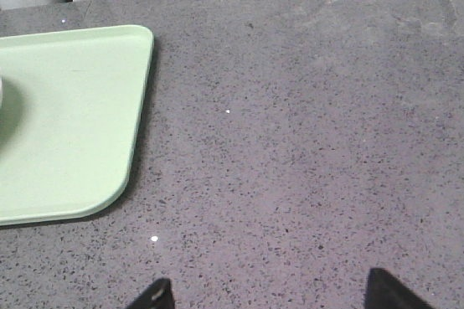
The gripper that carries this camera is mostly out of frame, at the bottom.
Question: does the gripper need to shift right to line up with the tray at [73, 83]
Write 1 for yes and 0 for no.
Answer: 0

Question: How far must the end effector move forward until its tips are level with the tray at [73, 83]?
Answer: It's 0.332 m.

